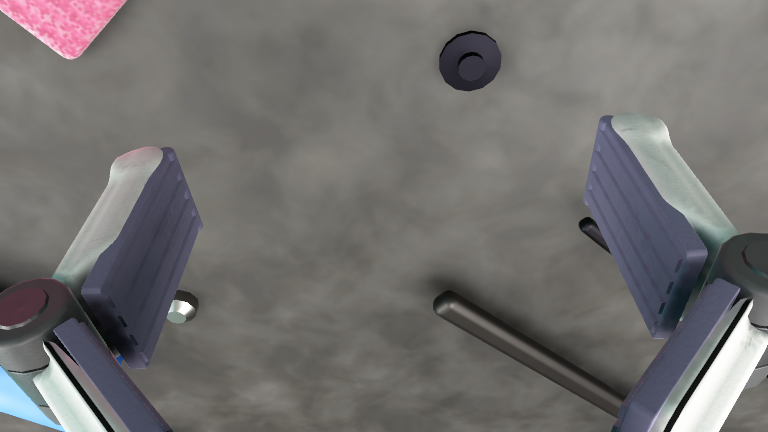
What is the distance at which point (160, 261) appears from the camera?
12.0cm

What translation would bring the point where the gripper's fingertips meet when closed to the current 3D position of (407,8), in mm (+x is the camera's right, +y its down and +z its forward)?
(9, -77, 103)

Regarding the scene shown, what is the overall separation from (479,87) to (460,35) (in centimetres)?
2.7

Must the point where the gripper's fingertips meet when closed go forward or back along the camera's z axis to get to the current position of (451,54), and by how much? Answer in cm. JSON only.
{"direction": "forward", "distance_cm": 11.3}

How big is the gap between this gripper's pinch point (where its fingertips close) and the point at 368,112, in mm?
141

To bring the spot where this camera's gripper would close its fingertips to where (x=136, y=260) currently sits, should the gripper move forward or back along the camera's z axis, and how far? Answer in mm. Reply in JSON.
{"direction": "back", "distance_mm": 27}

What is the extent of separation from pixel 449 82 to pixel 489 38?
0.03 metres

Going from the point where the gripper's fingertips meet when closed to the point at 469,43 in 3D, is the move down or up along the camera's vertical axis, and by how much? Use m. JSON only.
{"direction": "up", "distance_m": 0.065}

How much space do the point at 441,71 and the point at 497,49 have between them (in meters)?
0.03

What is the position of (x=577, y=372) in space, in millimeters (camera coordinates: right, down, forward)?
(132, 107, 385)

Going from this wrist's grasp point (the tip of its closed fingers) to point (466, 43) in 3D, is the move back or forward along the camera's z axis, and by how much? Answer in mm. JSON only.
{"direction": "forward", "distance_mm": 110}

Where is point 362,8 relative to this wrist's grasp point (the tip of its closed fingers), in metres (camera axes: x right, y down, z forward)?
(-0.010, -0.077, 0.102)

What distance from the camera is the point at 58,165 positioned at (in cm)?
28.9

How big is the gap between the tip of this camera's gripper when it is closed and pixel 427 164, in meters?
0.16

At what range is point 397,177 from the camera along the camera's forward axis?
0.30 m

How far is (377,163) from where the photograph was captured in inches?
11.47

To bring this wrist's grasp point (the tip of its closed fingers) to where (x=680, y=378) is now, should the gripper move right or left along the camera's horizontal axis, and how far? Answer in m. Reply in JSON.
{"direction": "right", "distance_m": 0.039}

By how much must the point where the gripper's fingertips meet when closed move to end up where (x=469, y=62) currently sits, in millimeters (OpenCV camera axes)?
(37, -56, 111)

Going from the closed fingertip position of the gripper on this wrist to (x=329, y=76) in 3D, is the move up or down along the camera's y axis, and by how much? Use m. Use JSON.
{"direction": "up", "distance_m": 0.053}

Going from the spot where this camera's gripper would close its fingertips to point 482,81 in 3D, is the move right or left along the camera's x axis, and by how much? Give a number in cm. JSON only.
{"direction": "right", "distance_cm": 4.4}
